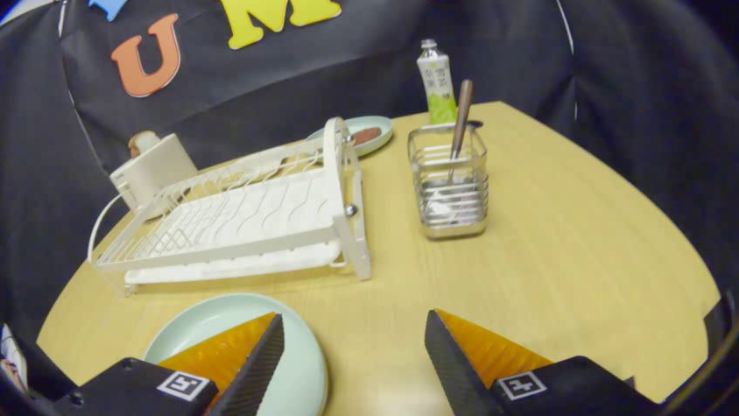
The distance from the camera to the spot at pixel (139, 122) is 69.2 cm.
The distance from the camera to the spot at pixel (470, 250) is 26.7 cm.
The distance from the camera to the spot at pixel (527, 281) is 21.3 cm.
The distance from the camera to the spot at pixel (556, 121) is 76.7 cm.
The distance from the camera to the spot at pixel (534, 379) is 6.2 cm.
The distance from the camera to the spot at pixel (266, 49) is 64.1 cm.
